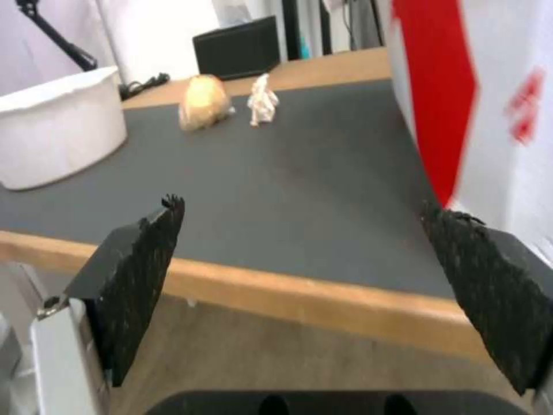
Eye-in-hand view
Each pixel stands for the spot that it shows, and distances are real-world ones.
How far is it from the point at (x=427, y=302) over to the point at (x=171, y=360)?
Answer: 1.161 metres
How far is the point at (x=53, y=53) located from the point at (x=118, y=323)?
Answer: 1.293 metres
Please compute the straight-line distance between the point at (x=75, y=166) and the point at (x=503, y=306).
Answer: 0.511 metres
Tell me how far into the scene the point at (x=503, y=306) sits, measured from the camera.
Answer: 0.080 metres
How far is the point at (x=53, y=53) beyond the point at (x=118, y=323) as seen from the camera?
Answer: 0.937 metres
